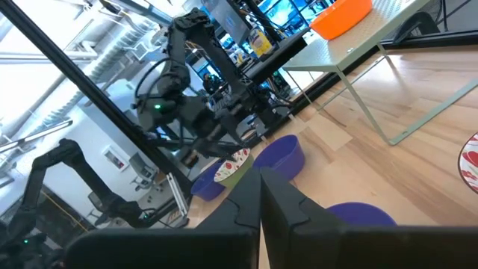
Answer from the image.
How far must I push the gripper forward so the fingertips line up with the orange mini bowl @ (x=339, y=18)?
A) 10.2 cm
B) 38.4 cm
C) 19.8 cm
B

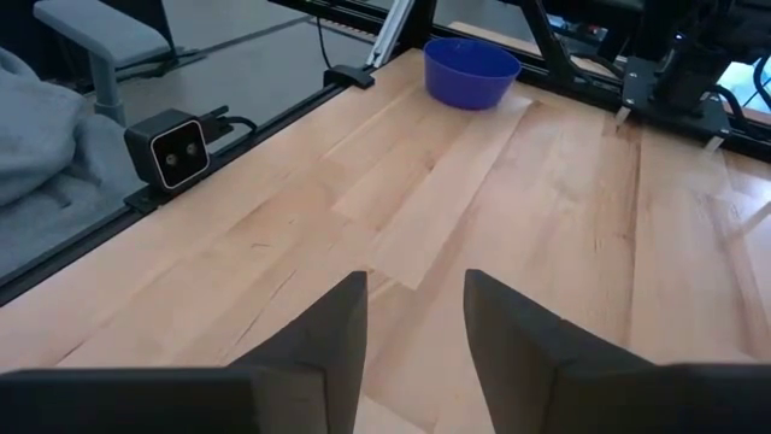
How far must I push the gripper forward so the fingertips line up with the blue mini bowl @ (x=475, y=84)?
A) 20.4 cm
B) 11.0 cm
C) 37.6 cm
C

